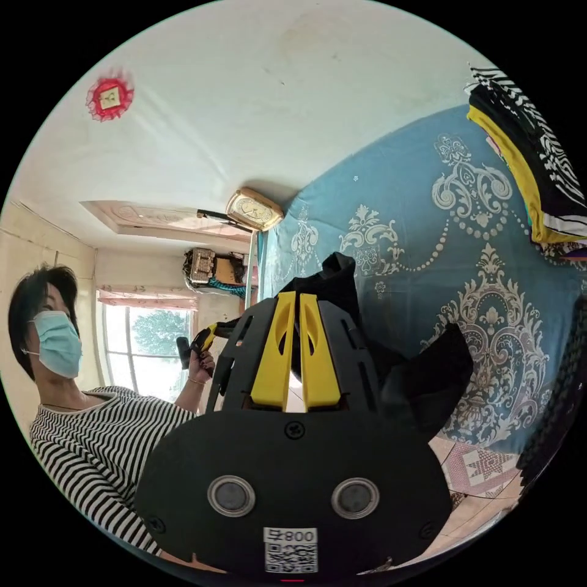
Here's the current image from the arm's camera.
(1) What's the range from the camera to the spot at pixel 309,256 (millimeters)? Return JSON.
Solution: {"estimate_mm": 813}
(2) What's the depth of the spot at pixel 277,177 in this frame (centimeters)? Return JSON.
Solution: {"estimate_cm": 81.1}
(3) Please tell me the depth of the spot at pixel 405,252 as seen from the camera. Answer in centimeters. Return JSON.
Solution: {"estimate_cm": 41.7}
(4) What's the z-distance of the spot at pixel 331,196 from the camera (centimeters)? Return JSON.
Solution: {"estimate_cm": 70.3}
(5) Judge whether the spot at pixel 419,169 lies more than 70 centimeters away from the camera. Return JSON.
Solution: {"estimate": false}
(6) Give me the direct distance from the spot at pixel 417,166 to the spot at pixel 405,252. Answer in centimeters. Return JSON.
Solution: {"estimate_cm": 29.3}
